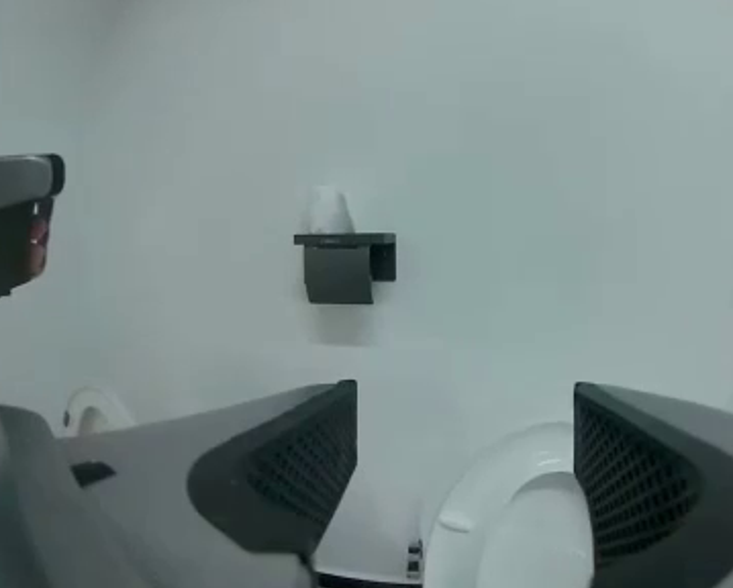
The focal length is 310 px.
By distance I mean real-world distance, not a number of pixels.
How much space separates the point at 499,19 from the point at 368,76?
0.355m

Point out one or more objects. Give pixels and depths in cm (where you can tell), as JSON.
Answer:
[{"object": "paper holder", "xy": [344, 264], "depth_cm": 58.7}, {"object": "upright seat", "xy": [511, 576]}]

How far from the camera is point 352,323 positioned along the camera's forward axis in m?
0.711

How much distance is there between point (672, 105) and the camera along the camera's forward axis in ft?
1.308

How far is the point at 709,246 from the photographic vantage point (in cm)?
42.5

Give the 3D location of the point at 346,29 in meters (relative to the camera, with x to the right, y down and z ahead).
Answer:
(-0.097, -0.648, 0.623)

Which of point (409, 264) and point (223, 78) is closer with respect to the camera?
point (409, 264)

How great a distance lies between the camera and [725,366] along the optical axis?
44.5 cm

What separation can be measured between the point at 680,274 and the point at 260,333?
1.026 m

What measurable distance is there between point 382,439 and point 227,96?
0.959m

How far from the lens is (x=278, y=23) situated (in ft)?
2.223

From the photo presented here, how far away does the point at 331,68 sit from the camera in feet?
2.119

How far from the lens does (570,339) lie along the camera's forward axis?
57.1cm

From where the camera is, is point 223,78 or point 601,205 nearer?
point 601,205

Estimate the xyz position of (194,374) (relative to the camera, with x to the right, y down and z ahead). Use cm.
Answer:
(-48.7, 23.1, 87.8)

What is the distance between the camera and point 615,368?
0.547 metres

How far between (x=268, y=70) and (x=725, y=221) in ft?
4.117

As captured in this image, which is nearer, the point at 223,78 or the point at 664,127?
the point at 664,127
